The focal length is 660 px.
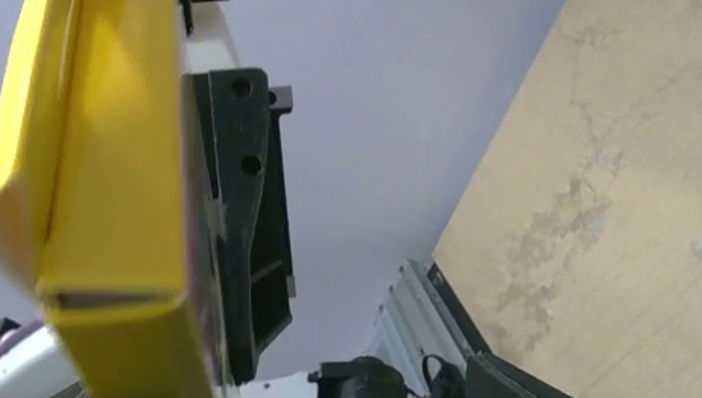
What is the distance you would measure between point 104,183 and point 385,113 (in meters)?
0.665

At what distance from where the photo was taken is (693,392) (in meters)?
0.407

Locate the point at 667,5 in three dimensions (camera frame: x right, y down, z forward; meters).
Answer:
(0.260, -0.160, 0.553)

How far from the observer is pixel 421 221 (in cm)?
79.4

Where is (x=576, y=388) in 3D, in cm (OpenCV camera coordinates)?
(16.7, 14.1, 49.8)

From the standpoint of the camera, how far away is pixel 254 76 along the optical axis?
0.255 metres

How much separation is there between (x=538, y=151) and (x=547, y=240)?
0.106 meters

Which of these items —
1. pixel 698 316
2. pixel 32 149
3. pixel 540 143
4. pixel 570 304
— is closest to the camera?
pixel 32 149

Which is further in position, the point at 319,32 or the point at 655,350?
the point at 319,32

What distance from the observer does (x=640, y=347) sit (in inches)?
17.97

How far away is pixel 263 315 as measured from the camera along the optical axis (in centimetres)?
24.4

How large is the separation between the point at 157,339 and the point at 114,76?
0.124ft

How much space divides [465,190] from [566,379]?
1.024ft

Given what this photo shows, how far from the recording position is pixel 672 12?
0.545m

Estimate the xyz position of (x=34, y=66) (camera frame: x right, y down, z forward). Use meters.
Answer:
(-0.040, -0.017, 0.080)

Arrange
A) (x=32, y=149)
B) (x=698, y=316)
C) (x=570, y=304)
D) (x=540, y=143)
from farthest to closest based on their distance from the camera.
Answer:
(x=540, y=143), (x=570, y=304), (x=698, y=316), (x=32, y=149)

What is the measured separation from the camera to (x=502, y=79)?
0.745 metres

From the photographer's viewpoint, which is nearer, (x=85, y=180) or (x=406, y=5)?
(x=85, y=180)

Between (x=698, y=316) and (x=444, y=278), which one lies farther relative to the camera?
(x=444, y=278)

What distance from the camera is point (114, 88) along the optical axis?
0.300 ft

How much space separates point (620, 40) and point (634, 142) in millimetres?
114

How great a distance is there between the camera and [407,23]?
70.8 cm

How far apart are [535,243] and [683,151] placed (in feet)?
0.535
